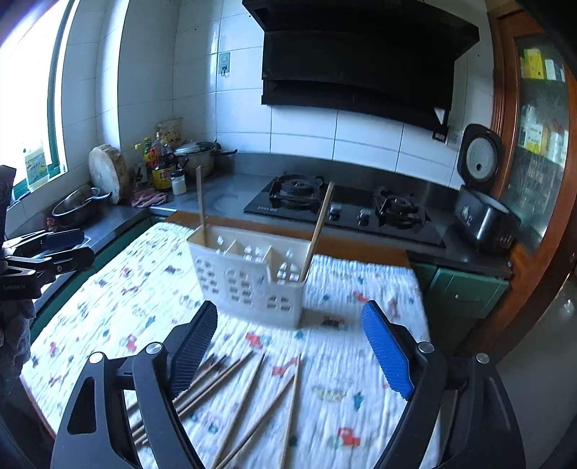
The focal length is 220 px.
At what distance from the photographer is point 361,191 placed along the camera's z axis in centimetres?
102.8

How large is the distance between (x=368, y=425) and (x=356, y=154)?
3.568 feet

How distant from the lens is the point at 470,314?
657 millimetres

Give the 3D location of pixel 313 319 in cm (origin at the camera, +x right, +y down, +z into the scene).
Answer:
(4.8, 13.4, 39.1)

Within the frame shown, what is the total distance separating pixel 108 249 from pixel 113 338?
20.12 inches

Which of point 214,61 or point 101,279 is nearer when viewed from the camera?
point 101,279

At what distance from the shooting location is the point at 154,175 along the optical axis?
2.915ft

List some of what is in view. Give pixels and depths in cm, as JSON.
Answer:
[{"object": "bottles", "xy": [159, 162], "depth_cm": 88.0}]

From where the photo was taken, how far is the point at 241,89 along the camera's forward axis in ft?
3.096

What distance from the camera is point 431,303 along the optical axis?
2.237 feet

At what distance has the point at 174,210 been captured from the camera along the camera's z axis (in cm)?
77.9

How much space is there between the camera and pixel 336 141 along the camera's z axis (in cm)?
100.1

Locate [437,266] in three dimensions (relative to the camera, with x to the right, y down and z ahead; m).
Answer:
(0.511, 0.069, 0.631)

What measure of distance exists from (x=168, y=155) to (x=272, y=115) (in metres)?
0.558

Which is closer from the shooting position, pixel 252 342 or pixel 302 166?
pixel 252 342

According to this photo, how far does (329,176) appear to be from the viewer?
3.559 feet

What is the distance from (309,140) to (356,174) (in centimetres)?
29.2

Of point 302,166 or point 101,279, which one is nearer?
point 101,279
